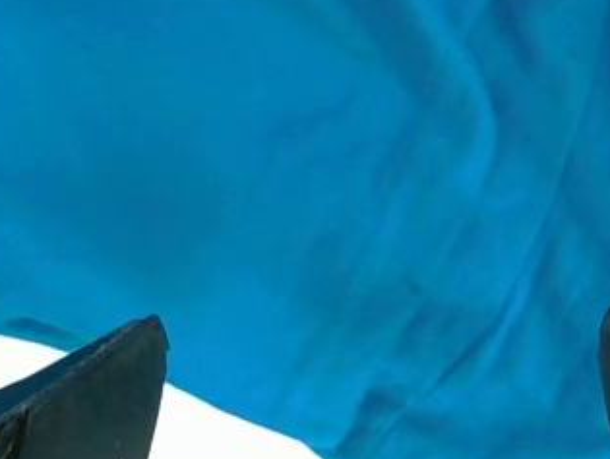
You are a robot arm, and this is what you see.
Question: i need the depth for the blue cloth at pixel (396, 119)
(1) 35 centimeters (2) 18 centimeters (3) 9 centimeters
Answer: (2) 18 centimeters

Question: So how far is the blue cloth at pixel (396, 119) from the point at (138, 86)?
(1) 6 centimeters (2) 17 centimeters (3) 10 centimeters (4) 4 centimeters
Answer: (1) 6 centimeters

Question: Determine the distance from the point at (237, 440) to the point at (80, 177).
(1) 19 centimeters (2) 10 centimeters
Answer: (2) 10 centimeters

Question: How far from the camera would you say the point at (566, 152) is?
(1) 17 centimeters (2) 62 centimeters (3) 40 centimeters (4) 26 centimeters
Answer: (1) 17 centimeters

Question: Quick one: depth of the point at (237, 440)?
(1) 95 centimeters (2) 12 centimeters (3) 48 centimeters (4) 24 centimeters
Answer: (4) 24 centimeters

Question: From the camera's point of view, is the point at (90, 175) or the point at (30, 428) farther away?
(1) the point at (30, 428) (2) the point at (90, 175)
Answer: (2) the point at (90, 175)

